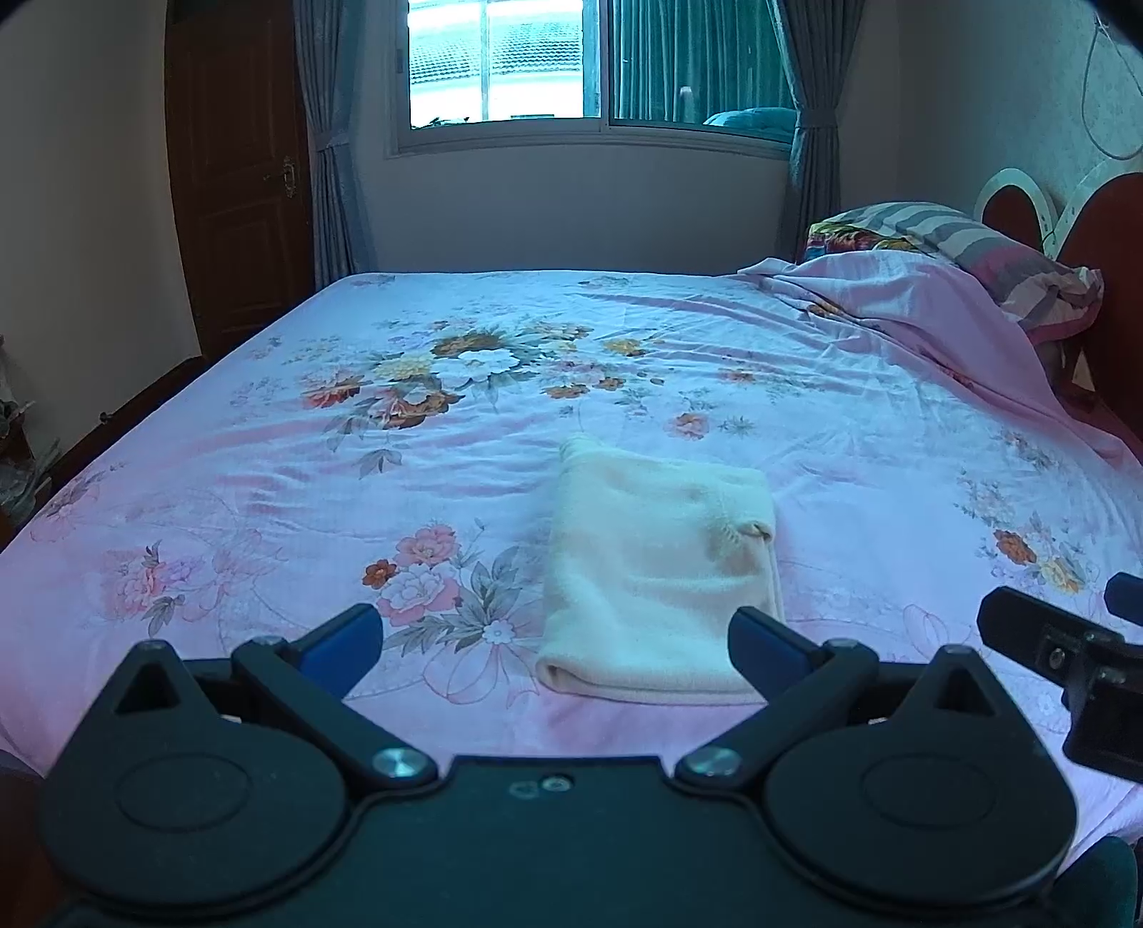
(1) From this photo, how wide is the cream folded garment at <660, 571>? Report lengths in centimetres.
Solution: 18.1
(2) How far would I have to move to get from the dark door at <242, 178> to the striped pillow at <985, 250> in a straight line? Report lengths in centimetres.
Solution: 275.8
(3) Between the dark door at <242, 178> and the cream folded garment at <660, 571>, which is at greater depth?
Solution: dark door
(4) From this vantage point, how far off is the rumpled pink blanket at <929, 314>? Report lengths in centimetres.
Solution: 78.7
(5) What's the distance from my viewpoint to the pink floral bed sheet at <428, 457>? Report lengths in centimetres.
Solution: 59.4
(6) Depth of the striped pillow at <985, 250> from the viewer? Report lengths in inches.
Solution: 30.0
